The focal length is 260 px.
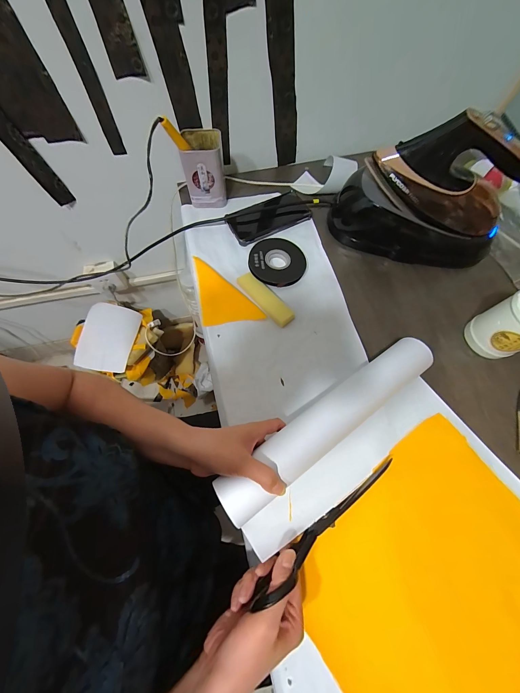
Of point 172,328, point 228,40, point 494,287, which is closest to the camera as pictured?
point 228,40

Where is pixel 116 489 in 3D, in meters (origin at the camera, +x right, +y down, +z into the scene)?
(-0.138, 0.138, 0.254)

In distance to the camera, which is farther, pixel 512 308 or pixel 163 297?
pixel 163 297

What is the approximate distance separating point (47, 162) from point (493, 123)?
2.453ft

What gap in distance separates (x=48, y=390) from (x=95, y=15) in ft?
1.793

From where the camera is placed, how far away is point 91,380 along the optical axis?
14.93 inches

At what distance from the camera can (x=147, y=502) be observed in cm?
29.6

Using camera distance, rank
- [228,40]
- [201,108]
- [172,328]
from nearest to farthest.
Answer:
[228,40] → [201,108] → [172,328]

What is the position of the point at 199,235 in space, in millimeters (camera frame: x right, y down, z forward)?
(-123, -224, 535)

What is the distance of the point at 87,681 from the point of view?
0.180m

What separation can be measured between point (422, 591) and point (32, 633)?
39.5 centimetres

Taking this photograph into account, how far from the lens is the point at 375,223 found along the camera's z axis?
0.501m

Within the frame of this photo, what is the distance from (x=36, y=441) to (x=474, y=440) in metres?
0.539

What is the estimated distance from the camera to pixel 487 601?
1.050 feet

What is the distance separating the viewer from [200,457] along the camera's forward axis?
0.293 m

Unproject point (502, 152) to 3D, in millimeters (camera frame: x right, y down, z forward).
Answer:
(351, -281, 383)

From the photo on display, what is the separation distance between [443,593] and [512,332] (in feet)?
1.173

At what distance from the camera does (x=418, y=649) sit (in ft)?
0.993

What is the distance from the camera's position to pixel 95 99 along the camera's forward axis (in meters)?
0.453

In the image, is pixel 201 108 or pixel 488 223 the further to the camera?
pixel 201 108

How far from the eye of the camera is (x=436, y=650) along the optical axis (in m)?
0.305

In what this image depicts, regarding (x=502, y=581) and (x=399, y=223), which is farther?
(x=399, y=223)

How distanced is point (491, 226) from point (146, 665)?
729 millimetres
